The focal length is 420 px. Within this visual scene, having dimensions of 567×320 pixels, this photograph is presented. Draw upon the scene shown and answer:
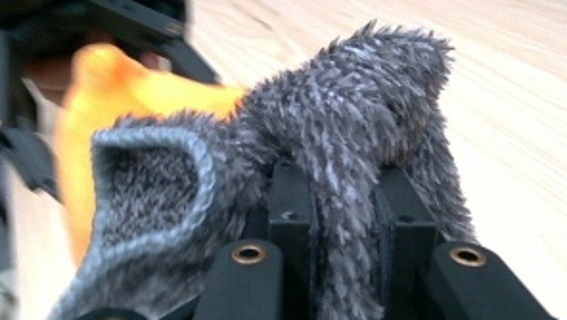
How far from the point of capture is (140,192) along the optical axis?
9.5cm

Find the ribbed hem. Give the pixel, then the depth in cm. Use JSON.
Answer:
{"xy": [144, 142], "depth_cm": 9.4}

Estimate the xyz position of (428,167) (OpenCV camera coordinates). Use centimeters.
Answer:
(3.4, 0.2, 9.6)

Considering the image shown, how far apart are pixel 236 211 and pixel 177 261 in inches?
0.63

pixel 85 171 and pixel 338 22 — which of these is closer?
pixel 85 171

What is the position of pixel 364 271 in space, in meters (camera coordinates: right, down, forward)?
(0.015, 0.021, 0.077)

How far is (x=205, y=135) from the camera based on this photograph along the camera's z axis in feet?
0.305

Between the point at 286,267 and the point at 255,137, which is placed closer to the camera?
the point at 286,267

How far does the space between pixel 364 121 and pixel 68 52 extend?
181 mm

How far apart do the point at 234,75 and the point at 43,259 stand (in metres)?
0.211

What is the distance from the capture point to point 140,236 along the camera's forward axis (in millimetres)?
91

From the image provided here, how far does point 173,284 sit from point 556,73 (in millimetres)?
353

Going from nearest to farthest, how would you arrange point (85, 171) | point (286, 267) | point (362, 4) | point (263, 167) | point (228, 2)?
point (286, 267) < point (263, 167) < point (85, 171) < point (362, 4) < point (228, 2)

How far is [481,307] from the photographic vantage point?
0.185 ft

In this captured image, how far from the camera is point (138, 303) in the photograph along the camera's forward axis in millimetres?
89

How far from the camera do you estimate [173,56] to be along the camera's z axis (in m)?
0.187

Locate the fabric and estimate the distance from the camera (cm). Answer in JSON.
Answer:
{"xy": [345, 148], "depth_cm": 8.5}

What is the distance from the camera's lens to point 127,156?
9.7cm

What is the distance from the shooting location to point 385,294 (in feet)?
0.249
